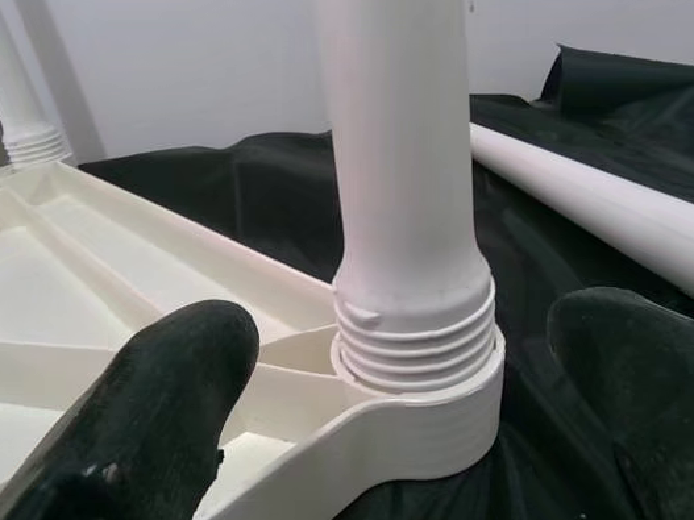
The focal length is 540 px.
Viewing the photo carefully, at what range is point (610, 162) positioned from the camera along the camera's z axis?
1.086 feet

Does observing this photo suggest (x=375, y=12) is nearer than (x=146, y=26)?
Yes

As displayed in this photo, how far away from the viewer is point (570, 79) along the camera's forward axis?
1.522 ft

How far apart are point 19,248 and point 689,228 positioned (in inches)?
15.25

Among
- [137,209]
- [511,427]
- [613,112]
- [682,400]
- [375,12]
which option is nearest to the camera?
[682,400]

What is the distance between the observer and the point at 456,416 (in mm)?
153

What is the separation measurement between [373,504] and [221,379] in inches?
3.66

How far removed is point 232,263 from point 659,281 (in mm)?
186

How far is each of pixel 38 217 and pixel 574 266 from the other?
1.125 feet

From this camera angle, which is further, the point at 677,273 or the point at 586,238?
the point at 586,238

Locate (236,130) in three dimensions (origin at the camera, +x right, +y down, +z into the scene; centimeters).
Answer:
(-11.5, -13.4, 55.7)

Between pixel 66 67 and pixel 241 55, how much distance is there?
17.2 centimetres

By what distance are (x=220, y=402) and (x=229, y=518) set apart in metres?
0.06

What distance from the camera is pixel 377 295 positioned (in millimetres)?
151

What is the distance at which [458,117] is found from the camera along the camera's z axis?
0.14 meters

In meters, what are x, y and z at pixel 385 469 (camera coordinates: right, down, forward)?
(0.011, 0.063, 0.159)

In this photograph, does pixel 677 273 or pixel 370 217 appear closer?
pixel 370 217

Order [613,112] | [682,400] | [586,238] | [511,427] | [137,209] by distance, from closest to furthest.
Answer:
[682,400]
[511,427]
[586,238]
[137,209]
[613,112]

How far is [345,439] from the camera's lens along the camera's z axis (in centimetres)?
14.9

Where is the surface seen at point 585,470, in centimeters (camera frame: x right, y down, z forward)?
(6.2, 5.5, 13.7)

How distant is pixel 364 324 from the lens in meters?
0.15

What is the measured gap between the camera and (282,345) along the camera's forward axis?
0.605 ft

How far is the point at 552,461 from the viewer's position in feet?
0.48
